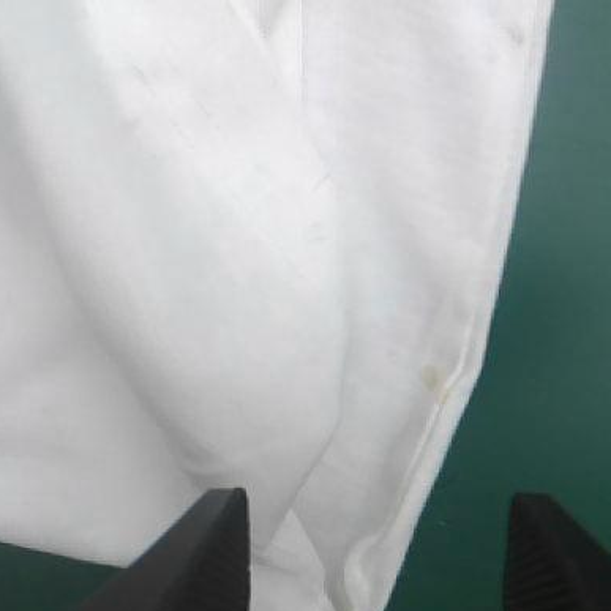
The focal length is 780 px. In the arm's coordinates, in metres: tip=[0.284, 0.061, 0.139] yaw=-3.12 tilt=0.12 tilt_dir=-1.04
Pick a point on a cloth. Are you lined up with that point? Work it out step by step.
Cloth: at (183, 237)
Going straight down, the gripper lands at: (391, 414)
Gap right in the picture: about -0.044 m
Gap up in the picture: about 0.041 m
Picture right, in the arm's axes = (cos(yaw), sin(yaw)) = (cos(-3.12), sin(-3.12)) = (-1.000, -0.022)
Picture up, in the arm's axes = (-sin(yaw), cos(yaw)) = (0.022, -1.000)
Move = gap right * picture right + gap up * picture up = -0.044 * (-1.000, -0.022) + 0.041 * (0.022, -1.000) = (0.045, -0.040) m
New position = tip + move = (0.284, 0.061) + (0.045, -0.040) = (0.329, 0.021) m
Distance to move = sqrt(0.045^2 + (-0.040)^2) = 0.060 m
Lined up (within 0.02 m)? 0.060 >= 0.02, so no
